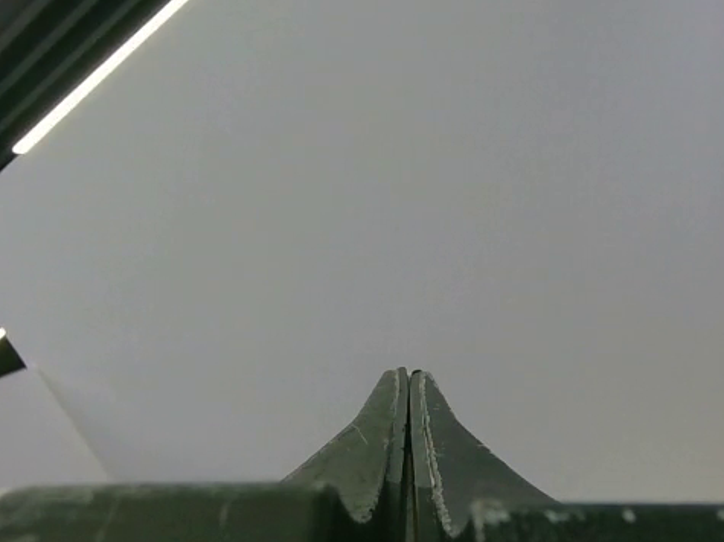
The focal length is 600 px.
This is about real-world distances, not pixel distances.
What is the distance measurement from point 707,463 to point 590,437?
152mm

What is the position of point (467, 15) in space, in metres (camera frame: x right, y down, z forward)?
(0.127, -0.305, 0.729)

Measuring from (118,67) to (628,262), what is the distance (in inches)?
29.43

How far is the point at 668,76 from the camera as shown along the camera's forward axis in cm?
67.0

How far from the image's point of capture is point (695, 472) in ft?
2.417

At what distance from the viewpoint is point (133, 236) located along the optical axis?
94.4 centimetres

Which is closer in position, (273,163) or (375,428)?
(375,428)

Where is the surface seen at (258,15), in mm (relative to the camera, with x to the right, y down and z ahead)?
(-133, -330, 813)

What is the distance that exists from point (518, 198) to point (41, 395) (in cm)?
82.9

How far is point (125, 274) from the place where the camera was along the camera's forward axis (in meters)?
0.963

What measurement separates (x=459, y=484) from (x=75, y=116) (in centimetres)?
99.4

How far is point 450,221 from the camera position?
78.4 cm

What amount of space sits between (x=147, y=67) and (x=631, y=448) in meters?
0.847

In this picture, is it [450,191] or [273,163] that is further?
[273,163]

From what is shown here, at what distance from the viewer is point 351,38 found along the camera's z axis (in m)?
0.780

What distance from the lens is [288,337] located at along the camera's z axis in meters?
0.887

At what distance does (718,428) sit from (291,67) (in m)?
0.725

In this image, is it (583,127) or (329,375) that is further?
(329,375)

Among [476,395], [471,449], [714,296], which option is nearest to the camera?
[471,449]

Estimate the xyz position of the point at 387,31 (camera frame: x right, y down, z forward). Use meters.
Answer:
(0.033, -0.297, 0.763)

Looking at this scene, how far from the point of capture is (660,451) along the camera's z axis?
0.747 metres

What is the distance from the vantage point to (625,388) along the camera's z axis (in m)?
0.748

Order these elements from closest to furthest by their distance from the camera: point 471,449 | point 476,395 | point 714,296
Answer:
point 471,449 → point 714,296 → point 476,395
